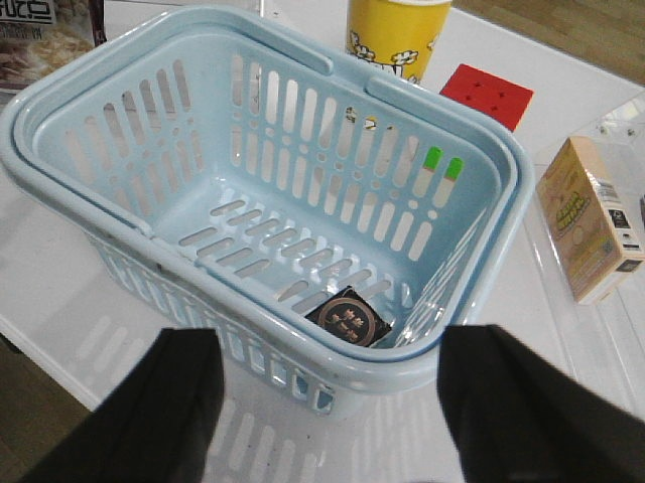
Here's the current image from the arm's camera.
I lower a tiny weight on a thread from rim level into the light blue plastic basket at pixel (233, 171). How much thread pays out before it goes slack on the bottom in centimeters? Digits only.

17.9

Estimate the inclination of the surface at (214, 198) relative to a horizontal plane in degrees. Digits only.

5

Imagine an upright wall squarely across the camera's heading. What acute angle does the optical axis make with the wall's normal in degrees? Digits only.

54

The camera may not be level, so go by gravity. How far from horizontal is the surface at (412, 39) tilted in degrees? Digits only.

85

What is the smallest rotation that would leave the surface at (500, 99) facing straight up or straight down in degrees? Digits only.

0

